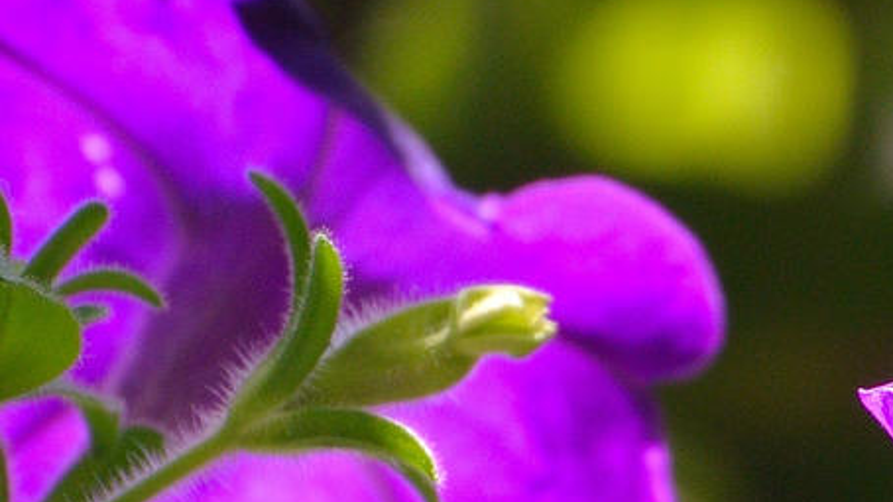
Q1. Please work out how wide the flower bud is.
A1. about 4 mm

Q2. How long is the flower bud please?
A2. about 12 mm

